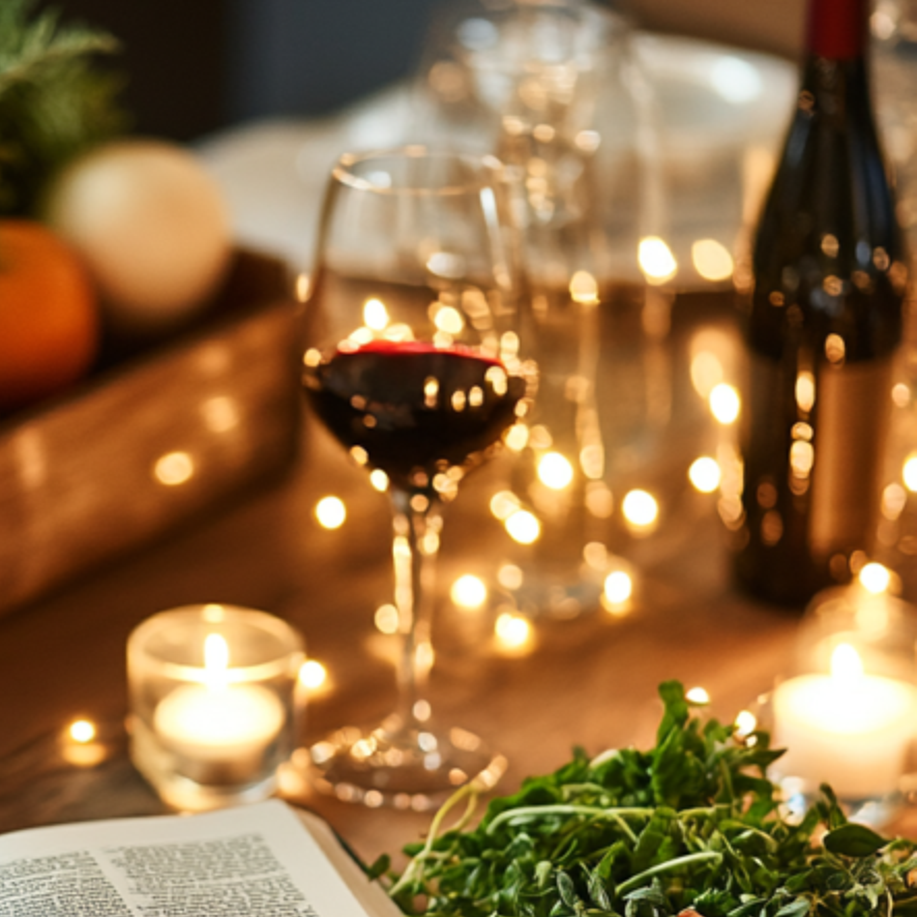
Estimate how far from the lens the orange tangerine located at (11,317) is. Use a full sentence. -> The picture puts the orange tangerine located at (11,317) at a depth of 1255 millimetres.
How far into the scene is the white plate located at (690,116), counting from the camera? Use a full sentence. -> The picture puts the white plate located at (690,116) at a depth of 1534 millimetres.
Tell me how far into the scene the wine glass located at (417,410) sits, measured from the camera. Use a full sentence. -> The range from the camera to the wine glass located at (417,410) is 1090 millimetres.
